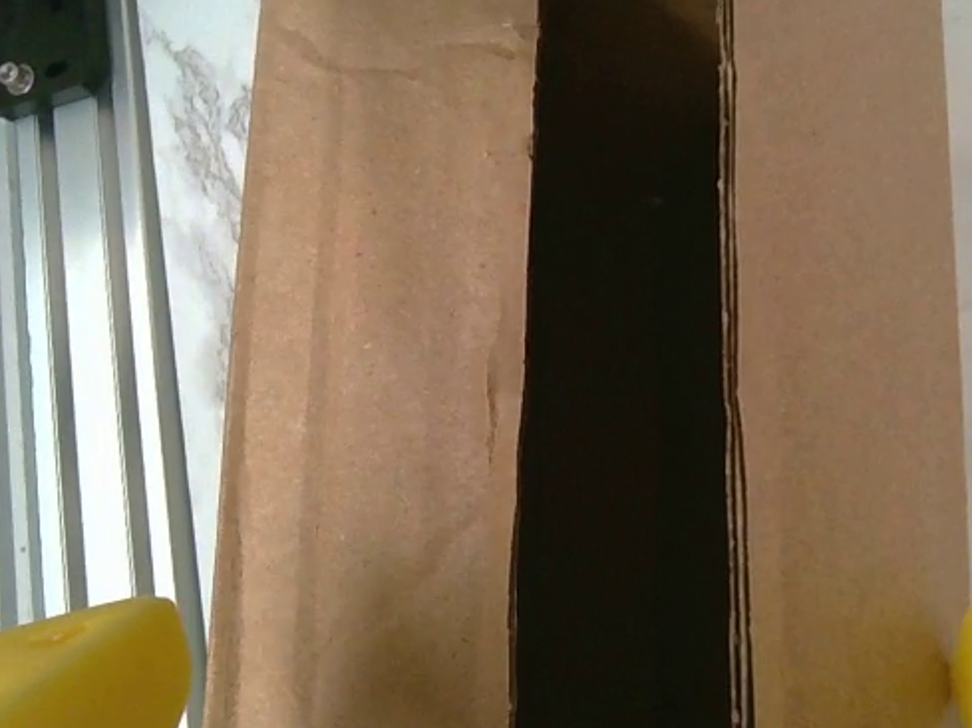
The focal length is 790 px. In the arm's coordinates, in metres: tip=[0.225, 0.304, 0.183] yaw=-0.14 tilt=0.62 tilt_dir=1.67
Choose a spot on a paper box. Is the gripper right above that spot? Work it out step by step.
Paper box: pixel (390, 355)
Where the gripper would land: (656, 539)
Offset right in the picture ≈ -0.026 m
Offset up in the picture ≈ 0.036 m
Picture right, in the arm's axes = (cos(yaw), sin(yaw)) = (cos(-0.14), sin(-0.14)) = (0.990, -0.140)
Picture up, in the arm's axes = (-sin(yaw), cos(yaw)) = (0.140, 0.990)
Move = offset right * picture right + offset up * picture up = -0.026 * (0.990, -0.140) + 0.036 * (0.140, 0.990) = (-0.021, 0.039) m
Goal = tip + move = (0.225, 0.304) + (-0.021, 0.039) = (0.204, 0.343) m
Distance to move = sqrt((-0.021)^2 + 0.039^2) = 0.044 m
Lined up (within 0.02 m)? 0.044 >= 0.02, so no
